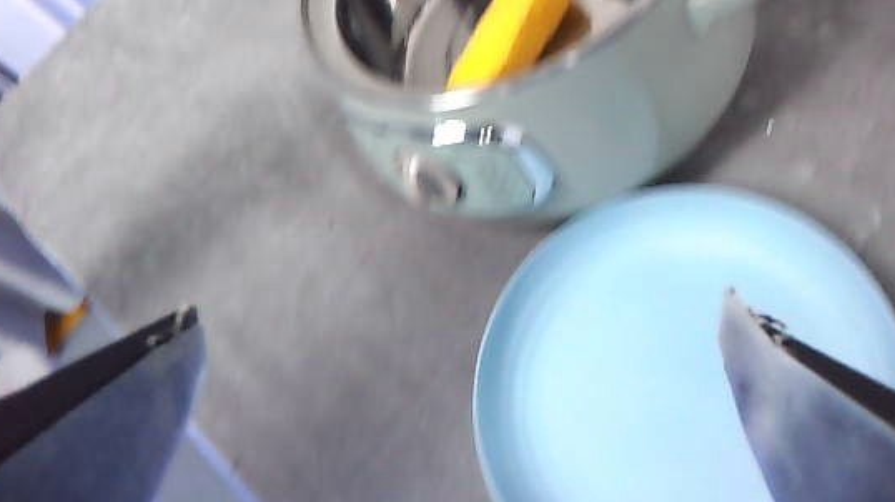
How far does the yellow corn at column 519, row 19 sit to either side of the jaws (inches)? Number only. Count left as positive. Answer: -1.2
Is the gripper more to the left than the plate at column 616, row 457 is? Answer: yep
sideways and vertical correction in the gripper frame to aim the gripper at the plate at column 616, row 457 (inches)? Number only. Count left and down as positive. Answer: [-2.8, 7.2]
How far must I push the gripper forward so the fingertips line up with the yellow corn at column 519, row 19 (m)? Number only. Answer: 0.326
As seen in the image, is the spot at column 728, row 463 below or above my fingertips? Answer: below
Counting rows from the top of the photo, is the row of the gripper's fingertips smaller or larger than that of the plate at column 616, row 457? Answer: smaller
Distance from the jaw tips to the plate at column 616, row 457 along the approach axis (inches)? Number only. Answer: 6.8
